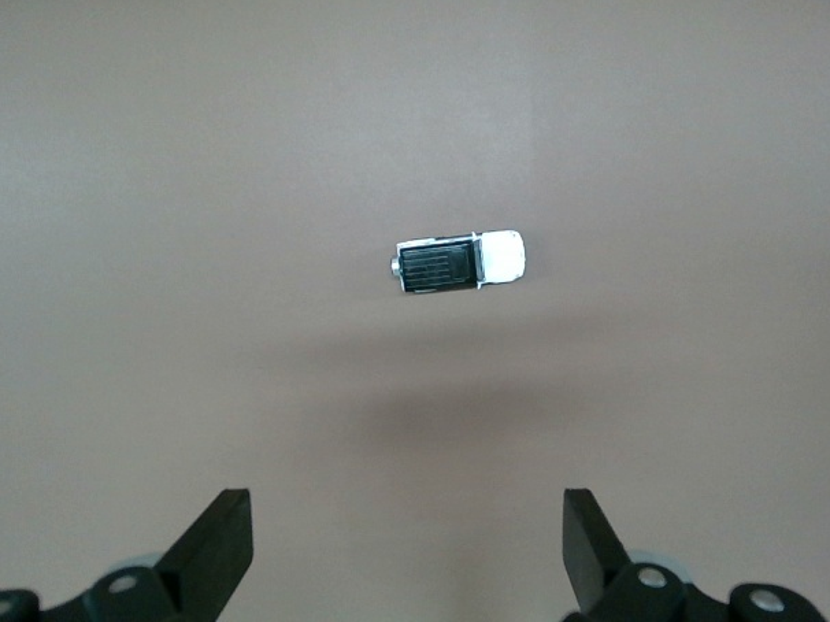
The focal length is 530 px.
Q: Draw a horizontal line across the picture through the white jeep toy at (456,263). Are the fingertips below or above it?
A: below
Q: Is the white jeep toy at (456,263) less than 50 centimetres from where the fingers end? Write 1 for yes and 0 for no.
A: 1
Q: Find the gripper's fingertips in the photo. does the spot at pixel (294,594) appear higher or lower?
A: lower
